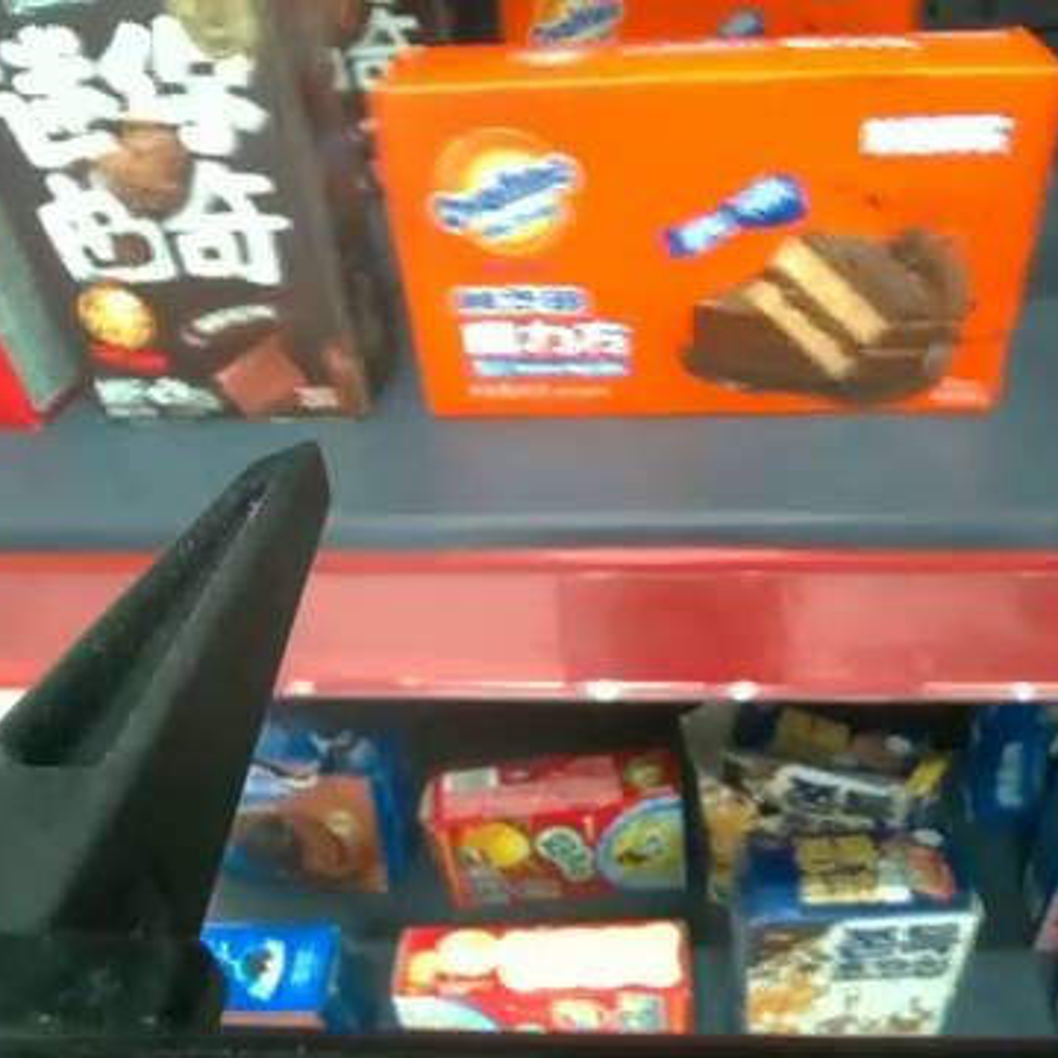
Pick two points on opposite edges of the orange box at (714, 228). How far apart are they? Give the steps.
Real span ≈ 17.5 cm
Edges: (396, 239), (1039, 218)
Span in pixels = √((1039 - 396)² + (239 - 218)²) = 643 px
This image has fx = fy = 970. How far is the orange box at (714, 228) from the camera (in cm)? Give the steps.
Depth = focal length × real span / span in pixels = 970 × 17.5 / 643 = 26.4 cm
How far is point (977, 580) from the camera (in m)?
0.244
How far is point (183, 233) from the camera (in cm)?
26.8
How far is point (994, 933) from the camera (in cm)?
59.1
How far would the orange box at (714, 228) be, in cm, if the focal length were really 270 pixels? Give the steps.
Depth = focal length × real span / span in pixels = 270 × 17.5 / 643 = 7.3 cm
